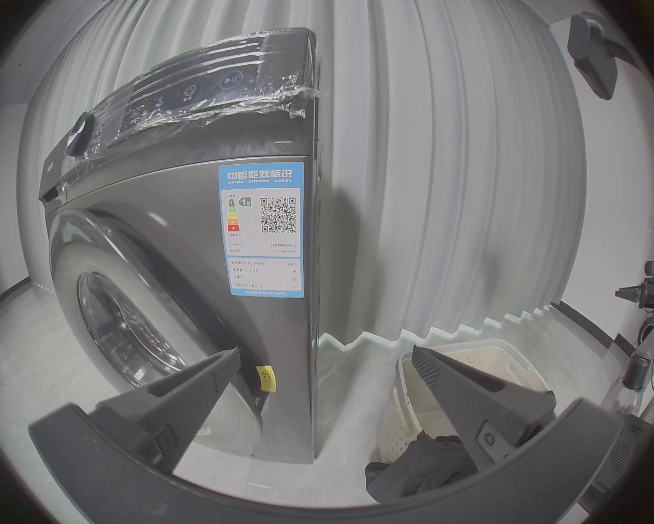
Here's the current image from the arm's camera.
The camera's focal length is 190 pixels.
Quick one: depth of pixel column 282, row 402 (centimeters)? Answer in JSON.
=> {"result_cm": 21.5}
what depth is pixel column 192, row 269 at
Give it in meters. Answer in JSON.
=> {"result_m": 0.146}
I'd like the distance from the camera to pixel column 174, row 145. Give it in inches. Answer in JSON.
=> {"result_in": 4.2}
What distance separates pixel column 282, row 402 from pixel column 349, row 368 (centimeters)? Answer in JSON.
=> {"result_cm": 60.7}
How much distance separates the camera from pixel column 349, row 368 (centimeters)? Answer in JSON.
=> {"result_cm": 73.8}
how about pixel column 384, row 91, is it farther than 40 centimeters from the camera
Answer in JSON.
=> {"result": true}
